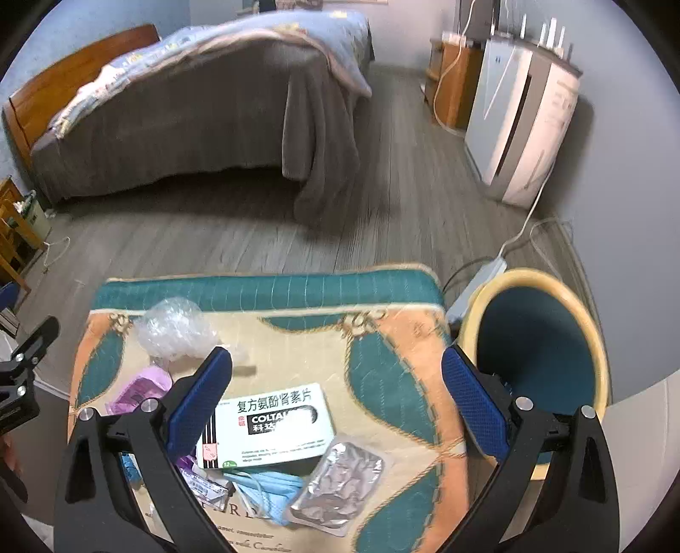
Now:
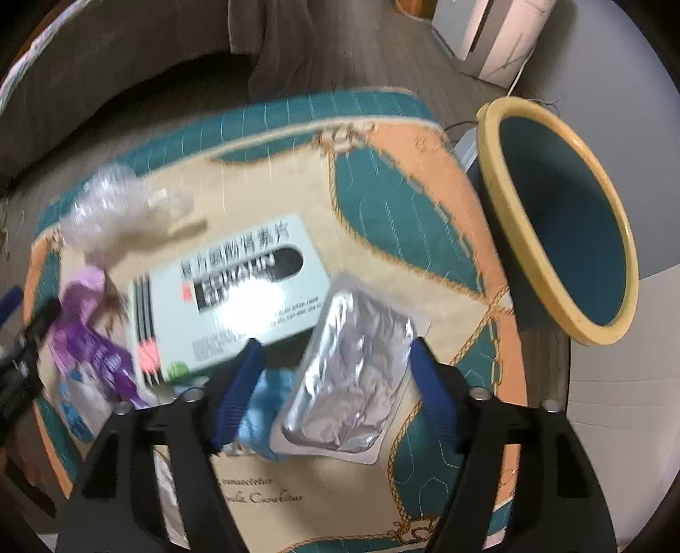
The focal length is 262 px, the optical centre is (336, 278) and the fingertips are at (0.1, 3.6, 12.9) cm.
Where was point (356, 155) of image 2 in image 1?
[367, 339]
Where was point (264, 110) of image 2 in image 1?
[305, 286]
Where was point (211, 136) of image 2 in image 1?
[263, 299]
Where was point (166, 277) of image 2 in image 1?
[227, 408]
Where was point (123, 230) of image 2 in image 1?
[190, 354]
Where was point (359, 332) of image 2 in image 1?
[345, 465]
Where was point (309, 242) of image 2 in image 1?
[324, 404]
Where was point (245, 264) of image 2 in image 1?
[281, 411]
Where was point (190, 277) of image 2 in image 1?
[244, 412]
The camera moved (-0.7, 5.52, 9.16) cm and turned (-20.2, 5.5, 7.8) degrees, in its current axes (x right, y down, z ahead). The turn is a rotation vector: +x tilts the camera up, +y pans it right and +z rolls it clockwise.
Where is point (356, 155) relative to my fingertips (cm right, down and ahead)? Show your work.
Same point in image 1: (367, 339)
Lens distortion: too large to triangulate
Estimated depth ≈ 17.7 cm
Right of the camera ≈ 1.5 cm
Down from the camera ≈ -9.1 cm
From the fingertips = (right, down, depth) - fingertips = (1.5, -9.1, 17.7) - (0.1, 3.6, 12.9) = (1.4, -12.7, 4.8) cm
Would closing now pinch that exact spot? no
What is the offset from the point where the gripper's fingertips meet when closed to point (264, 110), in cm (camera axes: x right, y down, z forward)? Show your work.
Same point in image 1: (305, 286)
Lens distortion: too large to triangulate
Estimated depth ≈ 18.2 cm
Right of the camera ≈ -6.1 cm
Down from the camera ≈ -14.1 cm
From the fingertips = (right, down, depth) - fingertips = (-6.1, -14.1, 18.2) - (0.1, 3.6, 12.9) = (-6.2, -17.7, 5.3) cm
Would closing now pinch that exact spot? no
